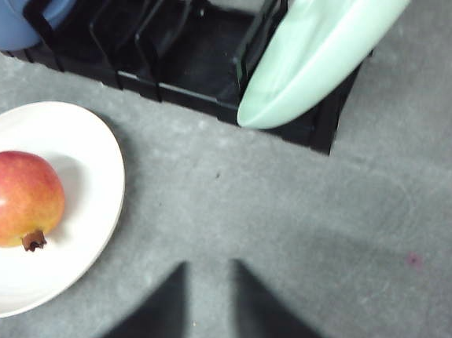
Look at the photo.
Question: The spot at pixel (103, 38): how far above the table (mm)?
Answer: Its height is 59 millimeters.

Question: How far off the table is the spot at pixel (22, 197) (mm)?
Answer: It's 62 millimeters up.

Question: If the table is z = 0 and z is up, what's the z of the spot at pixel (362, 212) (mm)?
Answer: It's 0 millimeters up.

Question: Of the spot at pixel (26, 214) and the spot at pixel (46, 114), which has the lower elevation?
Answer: It's the spot at pixel (46, 114).

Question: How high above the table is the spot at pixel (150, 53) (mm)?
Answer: It's 54 millimeters up.

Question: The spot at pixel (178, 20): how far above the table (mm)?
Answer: Its height is 22 millimeters.

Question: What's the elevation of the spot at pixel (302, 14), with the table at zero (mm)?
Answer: Its height is 35 millimeters.

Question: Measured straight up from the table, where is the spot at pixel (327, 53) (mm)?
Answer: Its height is 136 millimeters.

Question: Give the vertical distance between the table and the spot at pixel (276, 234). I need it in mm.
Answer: Its height is 0 millimeters.

